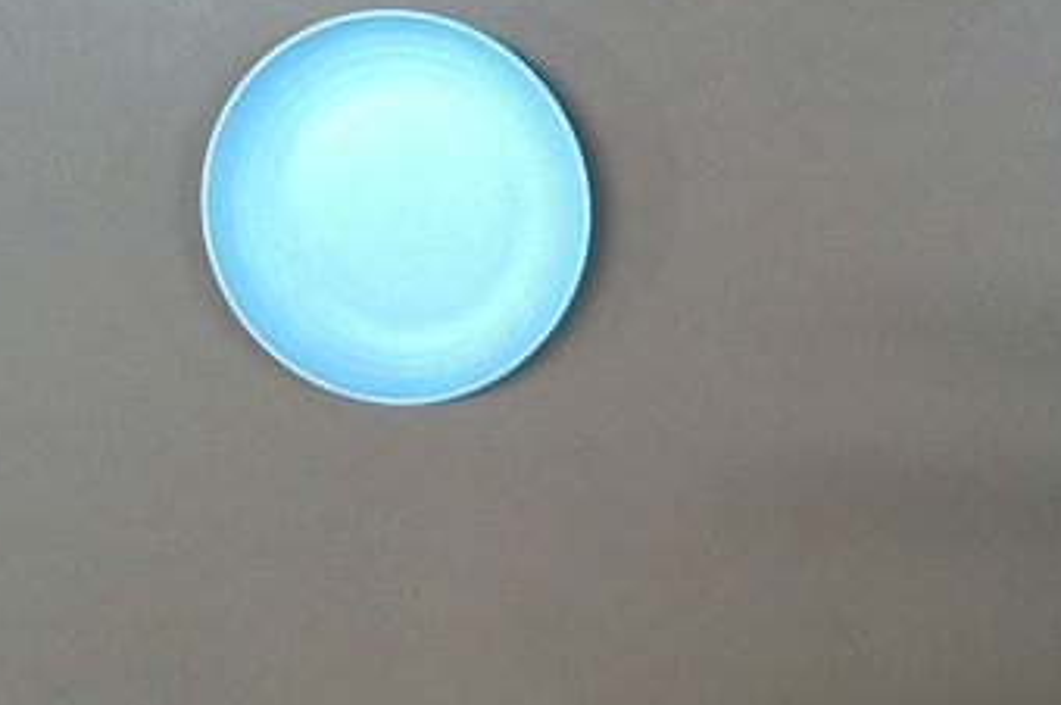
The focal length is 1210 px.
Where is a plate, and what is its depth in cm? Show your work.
Location: (394, 166)
Edge pixels: (396, 10), (396, 403)
Size in the image = 403 - 10 = 393 px
Actual size: about 20.0 cm
Distance from the camera = focal length * actual size / size in the image = 1210 * 20.0 / 393 = 61.6 cm
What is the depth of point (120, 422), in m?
0.668
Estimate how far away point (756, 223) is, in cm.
63.3
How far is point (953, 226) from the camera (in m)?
0.631
